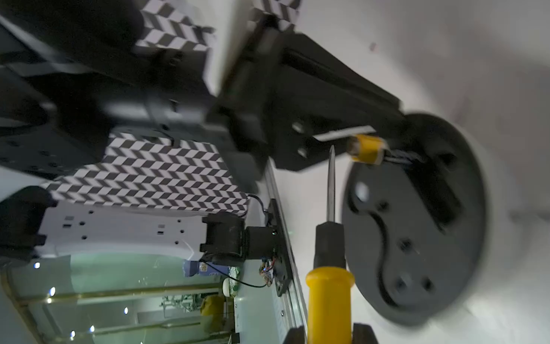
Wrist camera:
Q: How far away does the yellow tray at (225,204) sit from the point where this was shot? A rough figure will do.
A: not found
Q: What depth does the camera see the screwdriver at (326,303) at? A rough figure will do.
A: 8 cm
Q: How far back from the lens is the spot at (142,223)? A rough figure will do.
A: 41 cm
